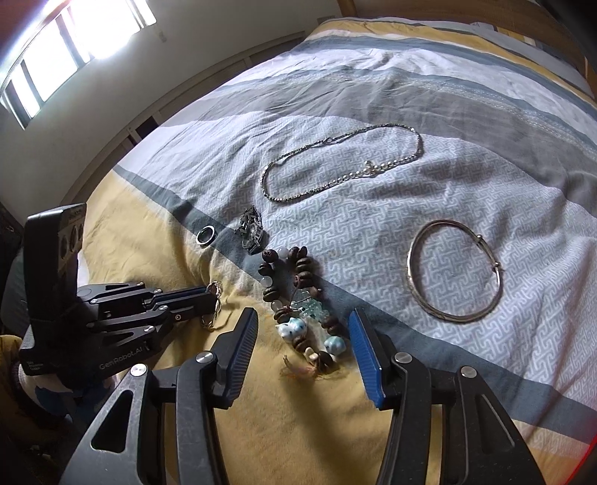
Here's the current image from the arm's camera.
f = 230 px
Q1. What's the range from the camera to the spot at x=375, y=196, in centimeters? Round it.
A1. I'd say 16 cm.

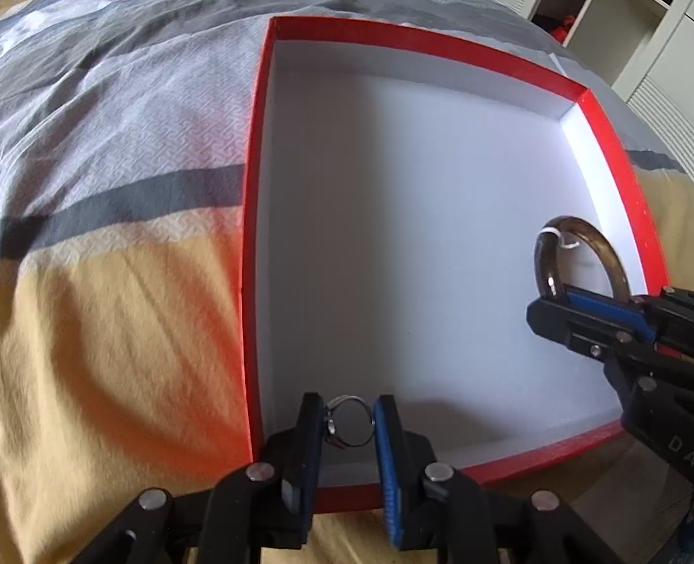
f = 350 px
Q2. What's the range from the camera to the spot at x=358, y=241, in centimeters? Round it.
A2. I'd say 15 cm.

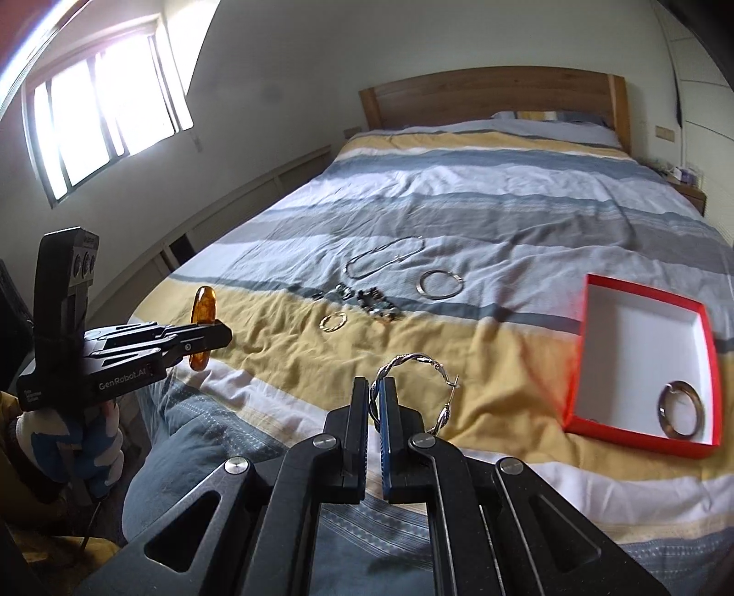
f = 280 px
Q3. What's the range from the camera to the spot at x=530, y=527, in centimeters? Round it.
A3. I'd say 4 cm.

